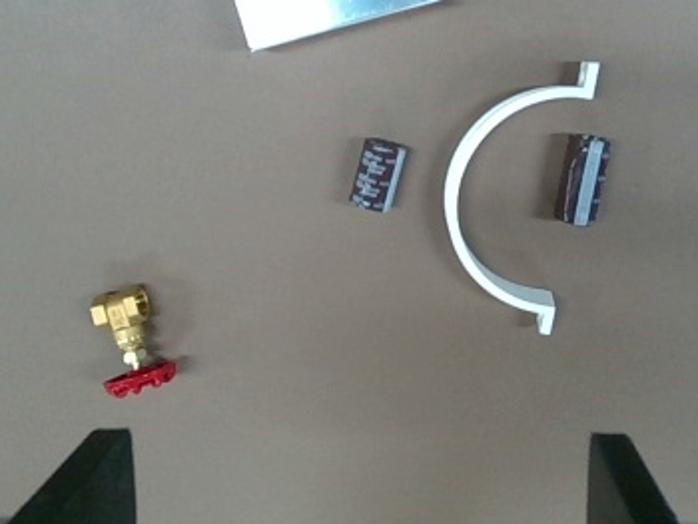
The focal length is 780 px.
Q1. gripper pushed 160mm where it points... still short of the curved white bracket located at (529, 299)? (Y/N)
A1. Y

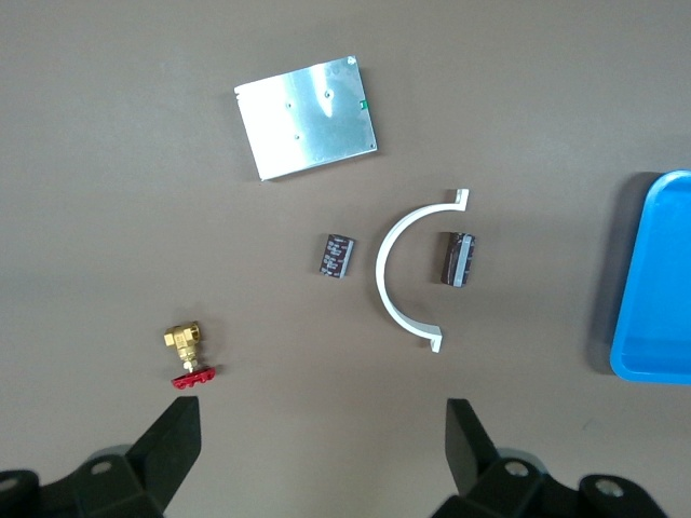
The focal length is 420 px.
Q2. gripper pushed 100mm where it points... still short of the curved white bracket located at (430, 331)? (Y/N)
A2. Y

